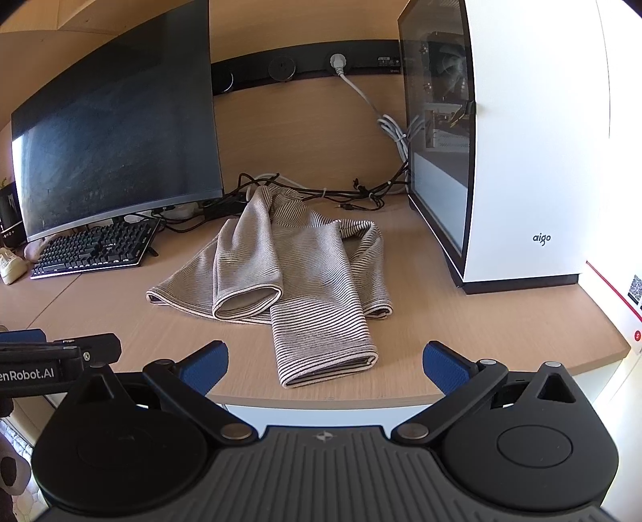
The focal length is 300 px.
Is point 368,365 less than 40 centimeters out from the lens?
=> Yes.
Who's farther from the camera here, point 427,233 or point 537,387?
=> point 427,233
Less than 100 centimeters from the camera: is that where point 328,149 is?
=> Yes.
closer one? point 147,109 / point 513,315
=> point 513,315
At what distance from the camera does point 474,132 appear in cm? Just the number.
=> 25.3
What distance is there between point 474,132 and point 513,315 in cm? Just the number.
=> 21.0
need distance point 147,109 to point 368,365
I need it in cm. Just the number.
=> 58.1
